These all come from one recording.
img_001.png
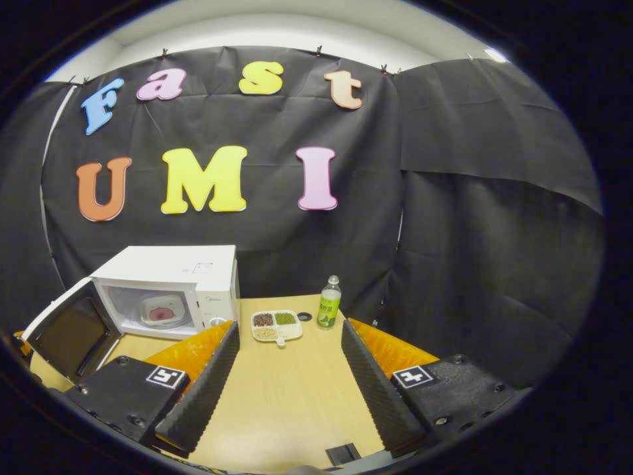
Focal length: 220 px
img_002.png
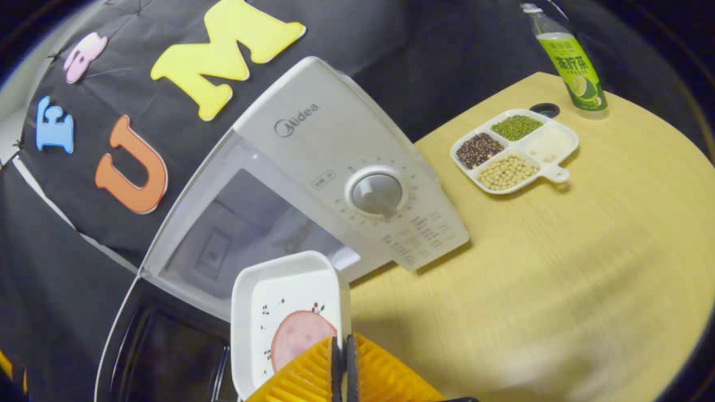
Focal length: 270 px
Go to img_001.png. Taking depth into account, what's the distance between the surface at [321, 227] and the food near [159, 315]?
72.4 cm
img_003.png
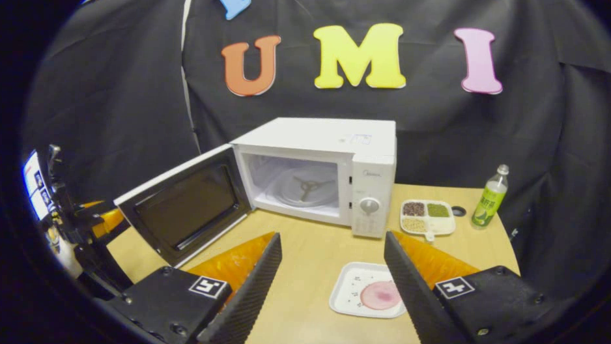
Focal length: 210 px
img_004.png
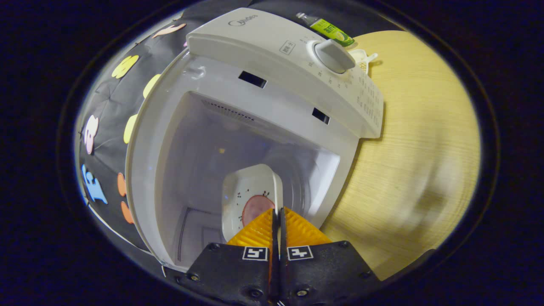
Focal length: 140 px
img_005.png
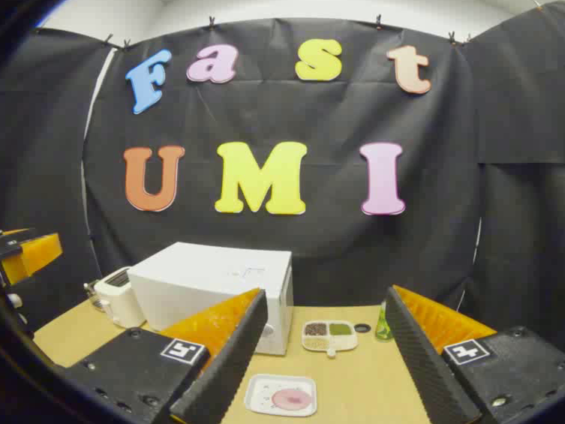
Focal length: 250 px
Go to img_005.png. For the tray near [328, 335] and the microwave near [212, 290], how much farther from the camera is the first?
12.2 cm
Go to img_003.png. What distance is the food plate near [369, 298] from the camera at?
32.5 cm
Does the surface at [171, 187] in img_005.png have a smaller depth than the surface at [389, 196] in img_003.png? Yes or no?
no
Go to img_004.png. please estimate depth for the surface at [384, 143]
14.0 cm
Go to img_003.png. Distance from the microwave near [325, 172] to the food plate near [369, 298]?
45.9 cm
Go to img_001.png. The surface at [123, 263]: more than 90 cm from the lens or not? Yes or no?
no
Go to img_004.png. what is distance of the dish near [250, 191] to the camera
18.2 cm
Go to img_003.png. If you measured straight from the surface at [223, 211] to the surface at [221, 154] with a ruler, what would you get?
19.0 cm
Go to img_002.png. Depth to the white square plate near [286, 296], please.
18.4 cm
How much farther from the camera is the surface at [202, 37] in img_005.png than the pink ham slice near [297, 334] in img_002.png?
61.7 cm
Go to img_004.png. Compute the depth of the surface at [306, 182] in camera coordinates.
19.0 cm
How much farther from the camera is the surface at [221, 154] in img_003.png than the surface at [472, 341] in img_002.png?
32.4 cm
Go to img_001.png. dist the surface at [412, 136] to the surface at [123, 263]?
124.3 cm
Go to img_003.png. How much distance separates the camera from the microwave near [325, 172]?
68.1 cm
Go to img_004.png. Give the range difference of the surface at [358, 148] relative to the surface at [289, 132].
5.0 cm
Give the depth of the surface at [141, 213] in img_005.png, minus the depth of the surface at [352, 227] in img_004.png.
74.4 cm
